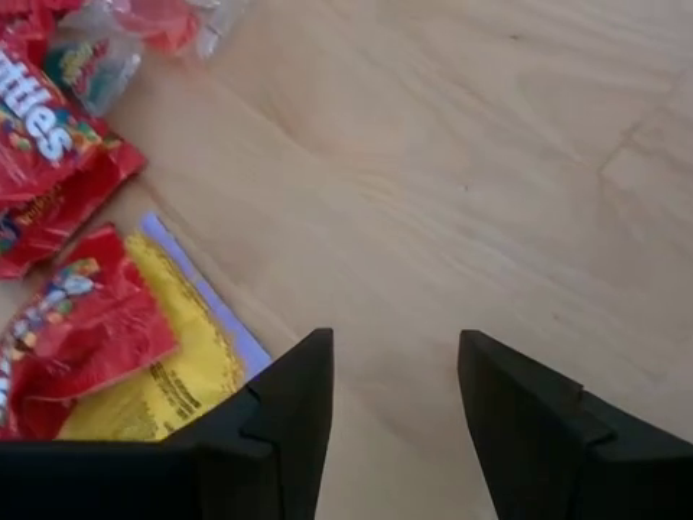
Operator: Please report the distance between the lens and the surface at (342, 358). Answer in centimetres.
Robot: In camera coordinates, the surface at (342, 358) has a depth of 13.9 centimetres.
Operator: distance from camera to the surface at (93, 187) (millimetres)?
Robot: In this image, the depth of the surface at (93, 187) is roughly 172 millimetres.
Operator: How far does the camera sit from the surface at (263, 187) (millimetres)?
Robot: The surface at (263, 187) sits 161 millimetres from the camera.
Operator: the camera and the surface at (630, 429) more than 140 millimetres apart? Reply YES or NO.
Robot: NO
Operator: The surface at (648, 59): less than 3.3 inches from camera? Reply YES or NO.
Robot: NO
